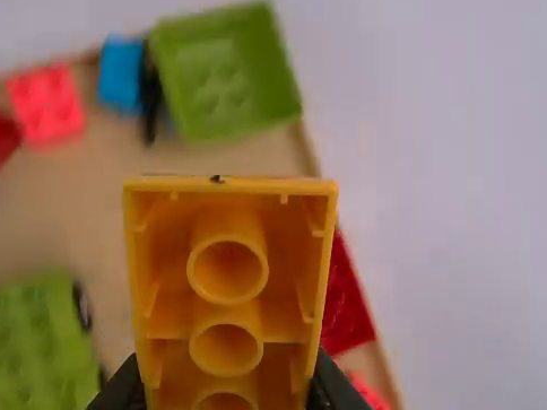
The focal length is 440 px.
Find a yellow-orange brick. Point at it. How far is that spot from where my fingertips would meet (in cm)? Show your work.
Where the fingertips would meet: pixel (225, 375), depth ≈ 9.5 cm
Yellow-orange brick: pixel (232, 392), depth ≈ 8.4 cm
Ahead = object depth − fingertip depth = 8.4 − 9.5 = -1.1 cm
Right of the fingertips ≈ 0.1 cm
Down from the fingertips ≈ -0.1 cm
Straight-line distance = √(ahead² + right² + down²) = √((-1.1)² + 0.1² + (-0.1)²) = 1.1 cm
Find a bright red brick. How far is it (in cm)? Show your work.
Pixel: (46, 104)
Opposite edges: (35, 69), (58, 143)
Size in the image = √((58 − 35)² + (143 − 69)²) = 77 px
Real size ≈ 3.9 cm
Depth = focal length × real size ÷ size in the image = 440 × 3.9 ÷ 77 = 22.3 cm
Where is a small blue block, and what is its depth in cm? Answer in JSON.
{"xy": [120, 73], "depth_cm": 22.3}
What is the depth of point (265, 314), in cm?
8.1
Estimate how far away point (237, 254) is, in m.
0.080
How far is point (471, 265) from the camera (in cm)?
29.3
